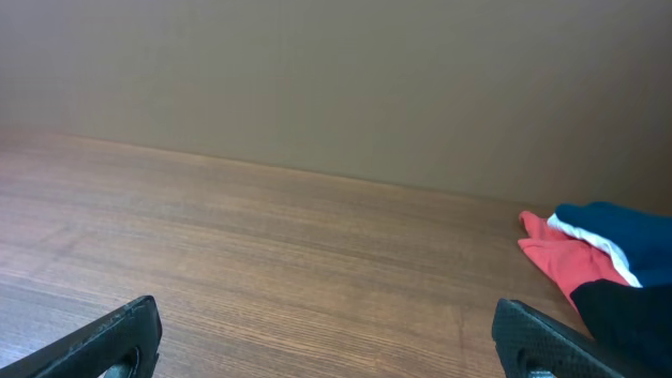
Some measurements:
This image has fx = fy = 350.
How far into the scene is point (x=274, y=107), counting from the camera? 60.3 centimetres
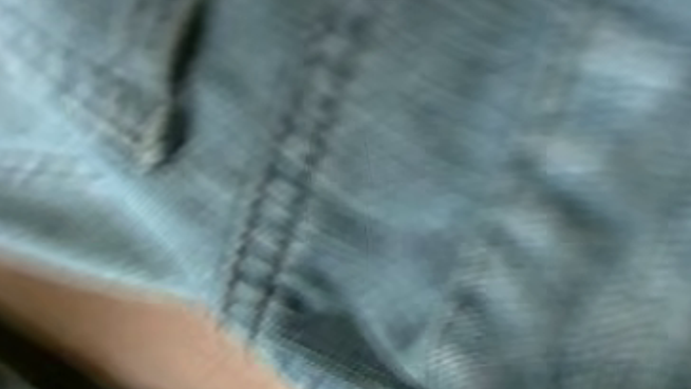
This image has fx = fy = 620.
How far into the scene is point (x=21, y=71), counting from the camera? 17.0 centimetres
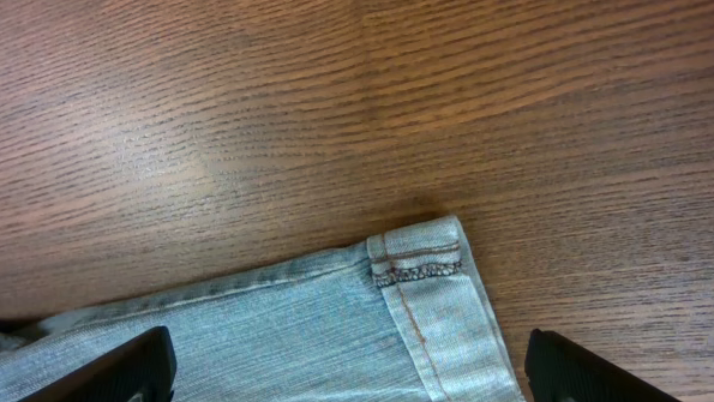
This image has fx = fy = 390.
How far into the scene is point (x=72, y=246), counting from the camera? 18.3 centimetres
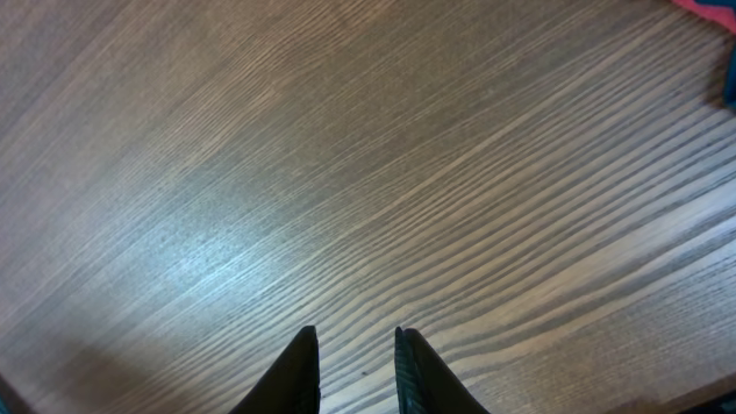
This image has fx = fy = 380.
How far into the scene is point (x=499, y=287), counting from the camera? 27.6 centimetres
